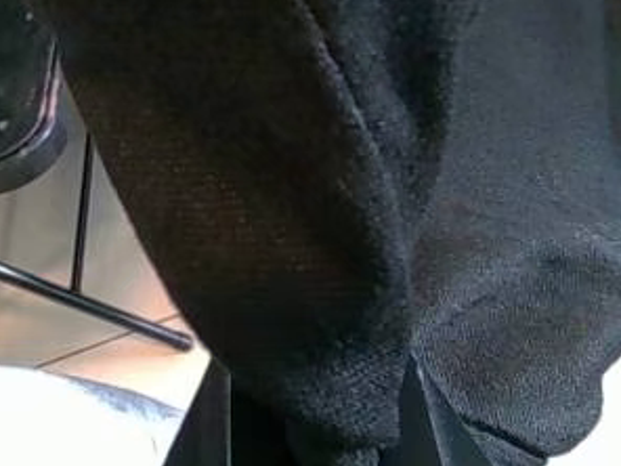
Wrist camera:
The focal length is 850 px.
the surface at 120,324/the surface at 40,122 farther from lens	the surface at 120,324
distance camera to the surface at 263,292	63 millimeters
farther target (the surface at 397,106, the surface at 112,290)	the surface at 112,290
the surface at 170,162 camera range	61 millimeters
